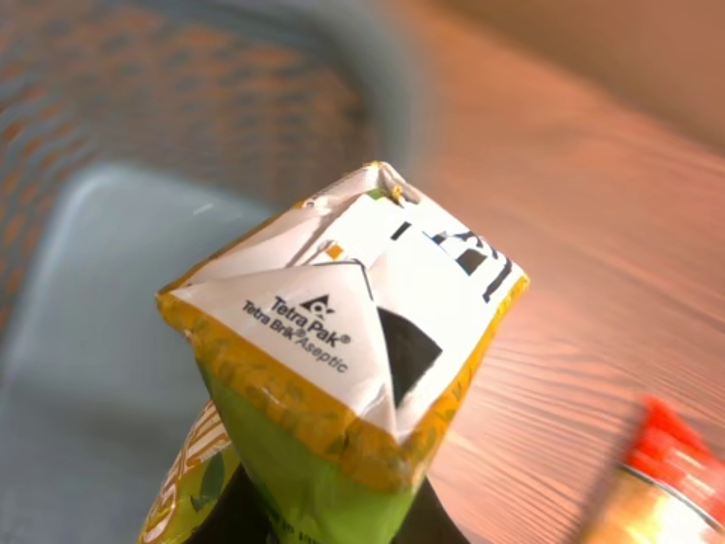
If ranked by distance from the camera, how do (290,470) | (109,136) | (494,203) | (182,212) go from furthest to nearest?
1. (494,203)
2. (182,212)
3. (109,136)
4. (290,470)

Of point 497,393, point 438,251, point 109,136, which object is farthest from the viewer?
point 497,393

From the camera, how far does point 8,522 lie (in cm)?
37.2

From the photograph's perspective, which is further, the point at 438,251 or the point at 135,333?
the point at 135,333

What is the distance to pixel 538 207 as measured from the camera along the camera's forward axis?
500mm

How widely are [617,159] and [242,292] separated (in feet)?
1.770

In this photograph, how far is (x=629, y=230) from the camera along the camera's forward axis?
50.7 cm

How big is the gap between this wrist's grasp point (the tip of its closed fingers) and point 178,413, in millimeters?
350

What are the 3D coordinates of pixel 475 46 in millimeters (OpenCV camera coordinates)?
(116, -235, 522)

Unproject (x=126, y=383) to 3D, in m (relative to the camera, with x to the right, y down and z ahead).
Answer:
(-0.201, 0.095, 0.400)

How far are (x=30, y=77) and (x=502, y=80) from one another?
426 millimetres

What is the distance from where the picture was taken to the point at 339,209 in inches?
3.23

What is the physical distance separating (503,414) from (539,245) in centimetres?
16.5

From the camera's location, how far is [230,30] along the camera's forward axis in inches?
9.00

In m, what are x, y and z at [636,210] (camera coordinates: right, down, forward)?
(0.270, -0.061, 0.511)

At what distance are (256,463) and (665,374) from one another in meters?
0.522

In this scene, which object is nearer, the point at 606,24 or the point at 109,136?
the point at 109,136

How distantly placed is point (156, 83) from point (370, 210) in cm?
27.7

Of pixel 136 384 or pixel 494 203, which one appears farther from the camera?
pixel 494 203

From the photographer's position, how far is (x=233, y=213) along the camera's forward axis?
1.406 ft

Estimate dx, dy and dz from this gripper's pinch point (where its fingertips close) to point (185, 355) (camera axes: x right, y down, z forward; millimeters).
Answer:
(-143, 38, 315)

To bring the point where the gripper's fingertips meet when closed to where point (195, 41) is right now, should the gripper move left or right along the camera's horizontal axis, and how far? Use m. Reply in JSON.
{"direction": "left", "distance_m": 0.076}

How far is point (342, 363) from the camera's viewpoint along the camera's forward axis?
6.2cm

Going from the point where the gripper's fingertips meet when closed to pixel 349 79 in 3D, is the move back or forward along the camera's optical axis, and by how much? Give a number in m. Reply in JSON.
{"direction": "forward", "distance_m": 0.129}

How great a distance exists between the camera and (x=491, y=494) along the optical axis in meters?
0.449

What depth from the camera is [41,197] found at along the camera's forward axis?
0.373m
